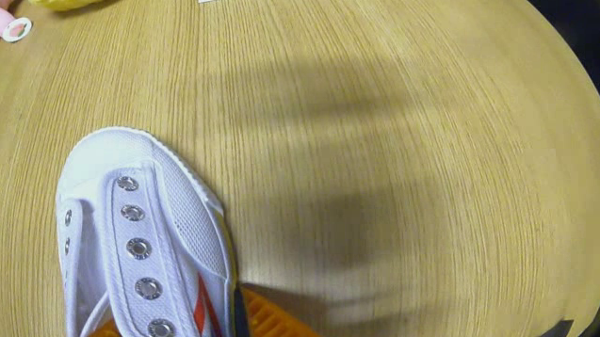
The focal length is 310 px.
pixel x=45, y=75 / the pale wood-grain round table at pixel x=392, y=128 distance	34 centimeters
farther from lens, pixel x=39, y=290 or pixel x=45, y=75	Pixel x=45, y=75
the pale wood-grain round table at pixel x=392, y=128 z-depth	21 centimeters
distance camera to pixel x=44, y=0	22 centimeters
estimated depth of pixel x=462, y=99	23 centimeters
